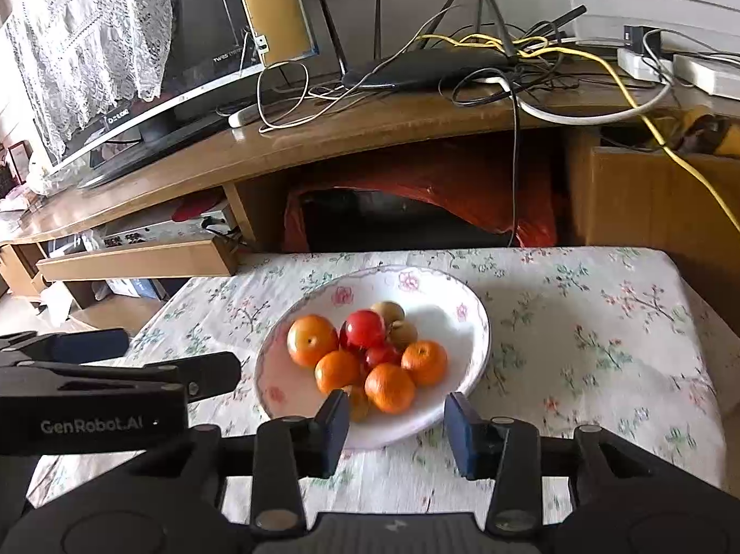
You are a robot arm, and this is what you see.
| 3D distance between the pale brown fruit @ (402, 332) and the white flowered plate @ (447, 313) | 4 cm. |
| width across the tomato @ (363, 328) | 3 cm. |
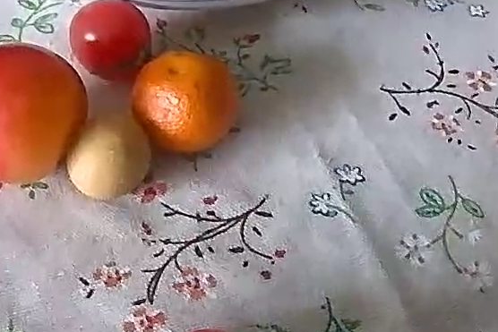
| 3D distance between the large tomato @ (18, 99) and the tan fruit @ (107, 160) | 3 cm. |
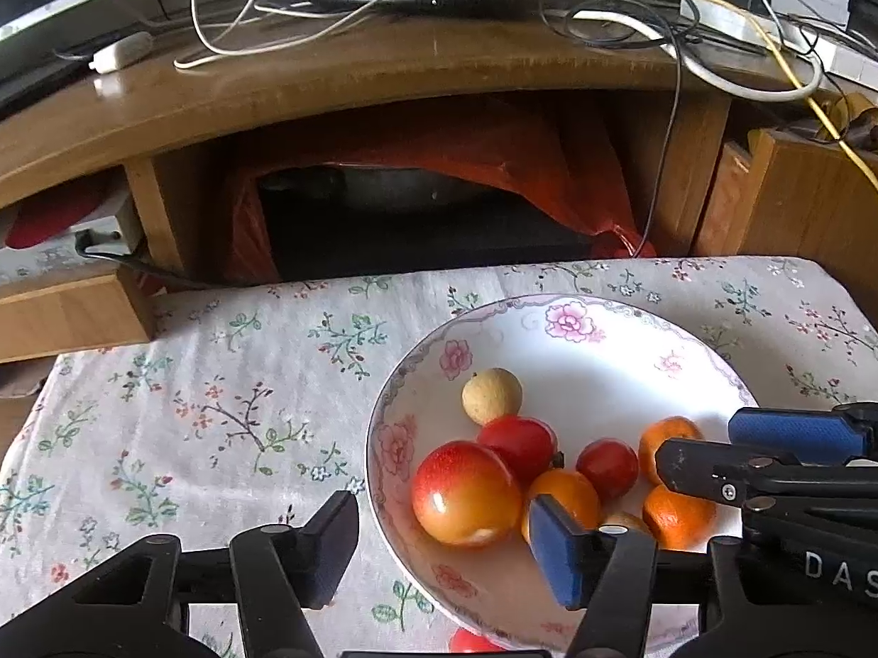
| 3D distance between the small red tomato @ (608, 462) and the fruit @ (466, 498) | 7 cm. |
